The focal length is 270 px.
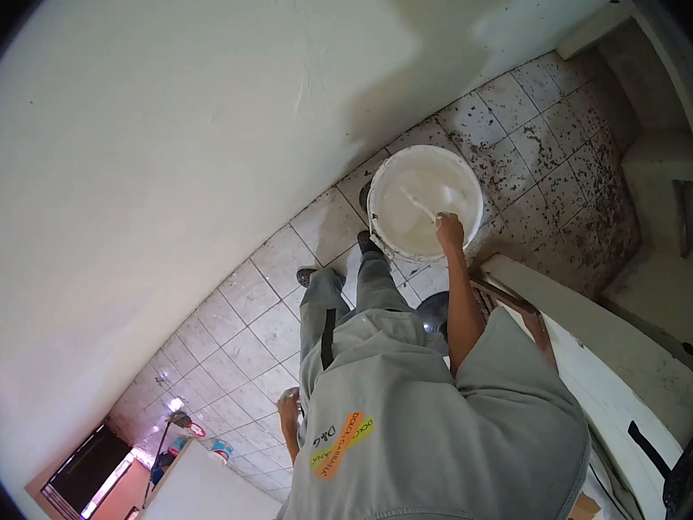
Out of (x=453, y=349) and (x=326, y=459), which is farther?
(x=453, y=349)

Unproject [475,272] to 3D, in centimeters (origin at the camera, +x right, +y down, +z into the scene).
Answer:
(67.4, 5.9, 127.6)

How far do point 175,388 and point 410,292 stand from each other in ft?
7.07

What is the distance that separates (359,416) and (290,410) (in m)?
0.37

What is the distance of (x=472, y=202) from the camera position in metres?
0.63

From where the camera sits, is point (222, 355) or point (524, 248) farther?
point (222, 355)

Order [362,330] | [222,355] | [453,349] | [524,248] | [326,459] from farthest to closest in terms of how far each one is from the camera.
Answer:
[222,355], [524,248], [362,330], [453,349], [326,459]

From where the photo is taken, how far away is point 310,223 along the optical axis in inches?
51.94

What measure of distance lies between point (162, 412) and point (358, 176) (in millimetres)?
3064

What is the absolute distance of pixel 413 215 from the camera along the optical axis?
75.9cm

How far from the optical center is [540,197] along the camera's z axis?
3.723 ft

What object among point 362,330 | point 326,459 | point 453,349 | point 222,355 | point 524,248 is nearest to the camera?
point 326,459

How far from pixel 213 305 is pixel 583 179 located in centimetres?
237.8

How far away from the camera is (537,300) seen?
0.72 metres

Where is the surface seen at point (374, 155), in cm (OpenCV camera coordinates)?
(13.1, -50.3, 120.6)

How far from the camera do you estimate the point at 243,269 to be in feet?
4.67

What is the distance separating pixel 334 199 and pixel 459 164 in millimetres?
769

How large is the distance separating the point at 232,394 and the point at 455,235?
75.21 inches

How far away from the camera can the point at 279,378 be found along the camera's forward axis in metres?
1.57

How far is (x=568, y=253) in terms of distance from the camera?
1156mm

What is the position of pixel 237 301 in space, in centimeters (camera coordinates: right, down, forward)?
(-65.2, 24.6, 148.2)

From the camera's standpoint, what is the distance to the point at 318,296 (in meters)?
0.99

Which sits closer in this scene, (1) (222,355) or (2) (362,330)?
(2) (362,330)
